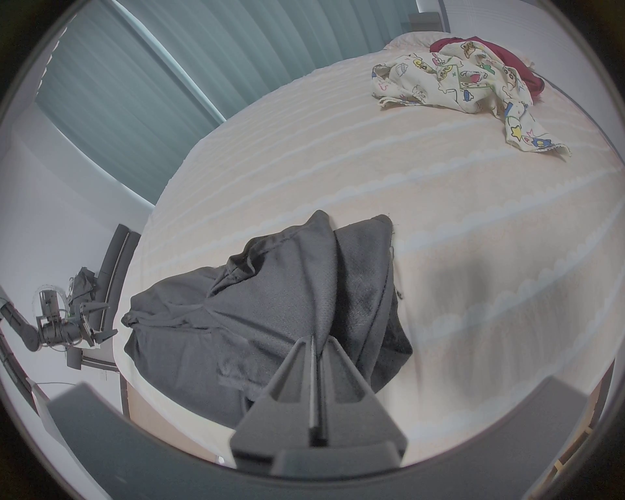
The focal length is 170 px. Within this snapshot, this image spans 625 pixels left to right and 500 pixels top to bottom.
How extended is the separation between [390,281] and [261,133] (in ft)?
1.659

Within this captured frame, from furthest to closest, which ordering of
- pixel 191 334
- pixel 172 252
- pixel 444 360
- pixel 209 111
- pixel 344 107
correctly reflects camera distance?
pixel 209 111 > pixel 172 252 > pixel 344 107 > pixel 191 334 > pixel 444 360

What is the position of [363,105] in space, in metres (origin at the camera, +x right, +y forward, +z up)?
(0.106, 0.271, 0.295)

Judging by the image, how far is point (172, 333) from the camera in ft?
0.657

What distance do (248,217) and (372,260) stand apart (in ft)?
0.650

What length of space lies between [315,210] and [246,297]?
0.408 ft

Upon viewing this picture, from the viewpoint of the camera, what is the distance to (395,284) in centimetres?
12.9

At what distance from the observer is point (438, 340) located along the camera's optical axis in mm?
99

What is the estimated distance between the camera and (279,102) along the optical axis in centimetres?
54.4

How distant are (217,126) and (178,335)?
1652mm

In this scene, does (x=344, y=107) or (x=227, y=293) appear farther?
(x=344, y=107)

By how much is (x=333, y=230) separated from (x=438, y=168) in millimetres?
144

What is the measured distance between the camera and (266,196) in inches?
9.96

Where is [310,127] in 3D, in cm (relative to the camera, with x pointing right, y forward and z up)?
(-0.3, 30.6, 25.9)

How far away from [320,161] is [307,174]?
30mm

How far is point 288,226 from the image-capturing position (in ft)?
0.672

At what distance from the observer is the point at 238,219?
0.259 meters

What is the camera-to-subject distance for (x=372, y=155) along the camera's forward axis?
0.201 meters

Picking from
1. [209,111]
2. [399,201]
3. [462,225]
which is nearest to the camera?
[462,225]

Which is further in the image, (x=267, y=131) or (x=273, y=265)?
(x=267, y=131)

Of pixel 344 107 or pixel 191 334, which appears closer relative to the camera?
pixel 191 334

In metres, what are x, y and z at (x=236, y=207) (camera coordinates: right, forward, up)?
(-0.134, 0.278, 0.075)

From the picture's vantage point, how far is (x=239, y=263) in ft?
0.614
